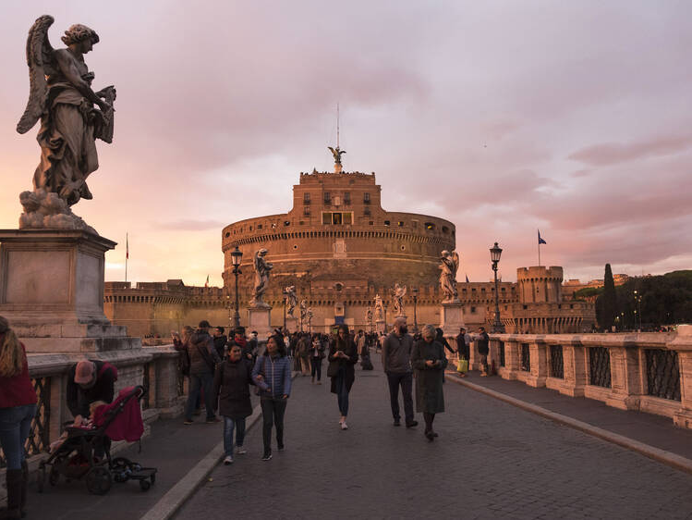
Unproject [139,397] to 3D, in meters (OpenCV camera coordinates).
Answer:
(-2.14, 1.42, 6.10)

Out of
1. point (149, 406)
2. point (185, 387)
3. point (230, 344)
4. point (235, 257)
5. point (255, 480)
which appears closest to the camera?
point (255, 480)

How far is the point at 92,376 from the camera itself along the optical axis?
5623 mm

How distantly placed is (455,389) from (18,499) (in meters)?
11.7

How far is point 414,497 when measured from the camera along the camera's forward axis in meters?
5.38

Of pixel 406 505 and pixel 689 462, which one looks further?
pixel 689 462

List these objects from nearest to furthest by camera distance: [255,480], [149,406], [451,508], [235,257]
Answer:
1. [451,508]
2. [255,480]
3. [149,406]
4. [235,257]

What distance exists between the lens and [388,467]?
6.57 metres

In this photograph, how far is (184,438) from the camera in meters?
8.29

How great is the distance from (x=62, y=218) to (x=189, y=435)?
3.73 m

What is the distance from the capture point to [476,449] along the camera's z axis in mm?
7438

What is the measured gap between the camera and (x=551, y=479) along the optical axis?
5911mm

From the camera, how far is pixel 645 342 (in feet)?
31.0

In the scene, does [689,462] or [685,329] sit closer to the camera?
[689,462]

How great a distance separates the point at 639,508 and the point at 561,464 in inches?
62.4

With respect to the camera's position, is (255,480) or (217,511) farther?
(255,480)

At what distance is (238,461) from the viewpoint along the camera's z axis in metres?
7.14

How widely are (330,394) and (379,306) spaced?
160ft

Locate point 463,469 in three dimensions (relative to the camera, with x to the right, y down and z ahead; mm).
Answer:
(1276, 2277, 6407)

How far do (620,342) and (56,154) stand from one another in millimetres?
8899

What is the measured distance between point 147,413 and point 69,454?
3.72m

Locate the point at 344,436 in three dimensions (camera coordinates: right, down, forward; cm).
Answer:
(-3, 257, 859)

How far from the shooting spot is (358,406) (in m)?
12.0
